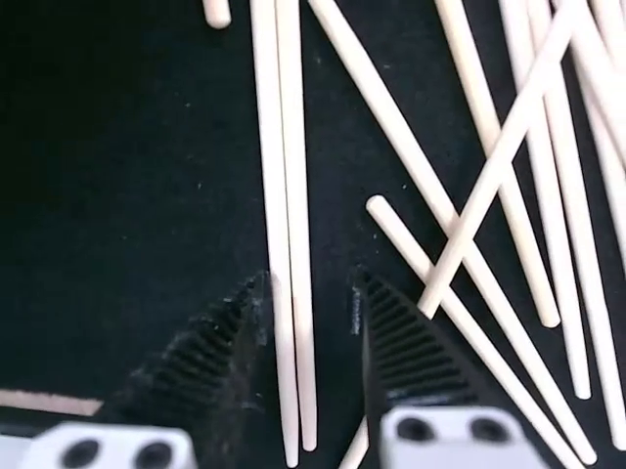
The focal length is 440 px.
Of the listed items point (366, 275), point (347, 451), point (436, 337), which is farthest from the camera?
point (347, 451)

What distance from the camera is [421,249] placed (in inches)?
5.24

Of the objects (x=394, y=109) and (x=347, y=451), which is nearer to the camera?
(x=394, y=109)

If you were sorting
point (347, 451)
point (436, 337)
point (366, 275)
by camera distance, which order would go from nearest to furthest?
point (436, 337), point (366, 275), point (347, 451)

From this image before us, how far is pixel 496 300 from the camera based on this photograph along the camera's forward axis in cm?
14.1

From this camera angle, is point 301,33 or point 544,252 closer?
point 301,33

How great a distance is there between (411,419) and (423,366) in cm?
1.7

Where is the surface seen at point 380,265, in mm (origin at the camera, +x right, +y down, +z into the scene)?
(22, 11, 135)

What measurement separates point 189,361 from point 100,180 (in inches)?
2.15

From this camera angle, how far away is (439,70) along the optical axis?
0.118 m

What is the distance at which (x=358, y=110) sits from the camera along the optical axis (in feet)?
0.391

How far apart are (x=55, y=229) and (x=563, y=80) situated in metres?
0.144

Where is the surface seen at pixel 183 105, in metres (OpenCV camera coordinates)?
(-0.032, -0.032, 0.114)

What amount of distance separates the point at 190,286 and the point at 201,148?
0.133ft

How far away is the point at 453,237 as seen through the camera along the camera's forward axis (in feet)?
0.433

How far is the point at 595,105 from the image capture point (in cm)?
12.5

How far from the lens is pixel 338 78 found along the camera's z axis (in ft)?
0.381

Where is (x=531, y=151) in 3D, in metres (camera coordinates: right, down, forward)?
(0.064, -0.022, 0.127)

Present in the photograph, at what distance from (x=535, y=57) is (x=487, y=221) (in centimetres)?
4.7

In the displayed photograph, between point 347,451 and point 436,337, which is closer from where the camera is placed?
point 436,337

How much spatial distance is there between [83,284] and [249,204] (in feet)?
0.170

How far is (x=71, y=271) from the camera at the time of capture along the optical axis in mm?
124

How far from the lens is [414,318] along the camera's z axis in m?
0.106
